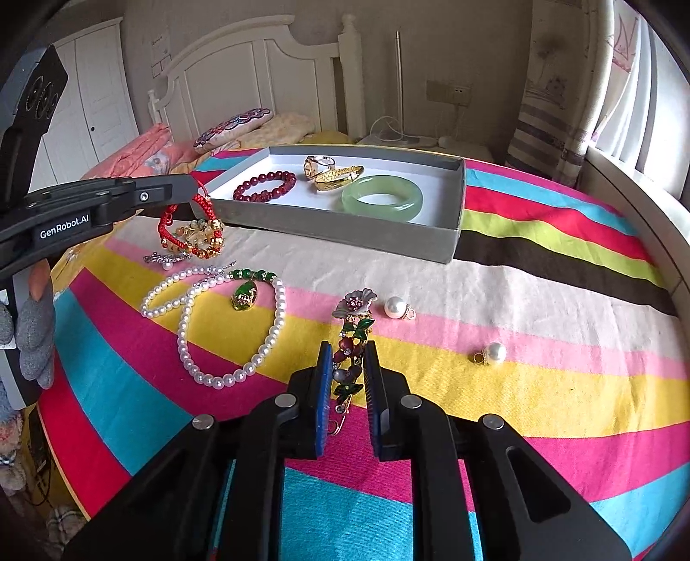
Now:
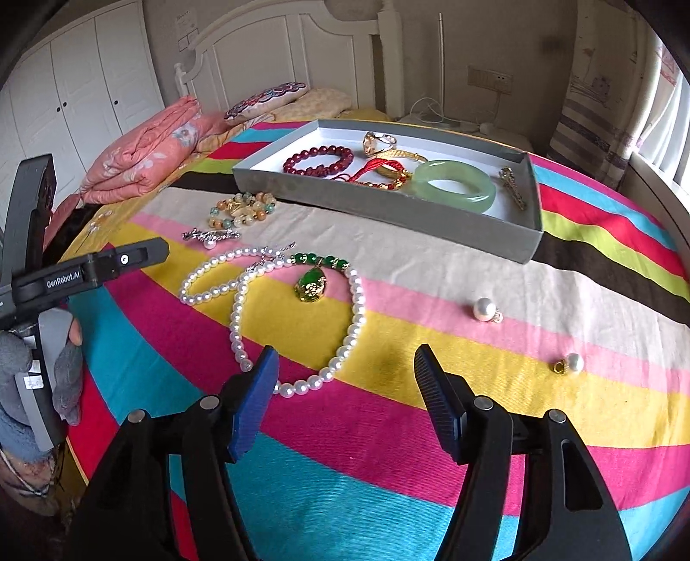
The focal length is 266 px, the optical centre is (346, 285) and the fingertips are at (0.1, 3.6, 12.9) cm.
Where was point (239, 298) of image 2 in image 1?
[186, 309]
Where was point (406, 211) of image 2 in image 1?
[334, 226]
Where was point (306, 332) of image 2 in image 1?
[236, 335]
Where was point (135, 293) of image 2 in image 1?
[105, 310]
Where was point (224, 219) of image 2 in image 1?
[180, 244]
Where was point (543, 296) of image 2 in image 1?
[466, 292]
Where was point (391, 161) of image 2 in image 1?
[331, 182]
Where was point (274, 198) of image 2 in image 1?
[222, 223]
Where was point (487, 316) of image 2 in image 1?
[398, 313]
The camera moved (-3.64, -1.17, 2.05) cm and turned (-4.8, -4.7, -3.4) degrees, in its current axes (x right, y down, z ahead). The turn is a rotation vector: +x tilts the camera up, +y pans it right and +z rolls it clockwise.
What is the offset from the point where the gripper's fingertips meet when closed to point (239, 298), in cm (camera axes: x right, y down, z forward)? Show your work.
Match in image 1: (186, 309)
Lens distortion: too large to triangulate
Depth ≈ 16.3 cm
Right of the camera ≈ -6.9 cm
Down from the camera ≈ 0.9 cm
Offset = (right, down, depth) − fingertips = (-6.9, 0.9, 16.3) − (0.1, 3.6, 12.9) = (-7.0, -2.7, 3.4) cm
Between the fingers? no
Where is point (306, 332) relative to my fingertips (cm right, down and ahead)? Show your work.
Match in image 1: (236, 335)
Lens distortion: too large to triangulate
Depth ≈ 14.8 cm
Right of the camera = (x − centre x) × depth / focal length = (306 − 346) × 14.8 / 266 = -2.2 cm
Down from the camera = (y − centre y) × depth / focal length = (332 − 285) × 14.8 / 266 = 2.6 cm
Offset = (right, down, depth) − fingertips = (-2.2, 2.6, 14.8) − (0.1, 3.6, 12.9) = (-2.3, -1.0, 1.9) cm
Between the fingers? no
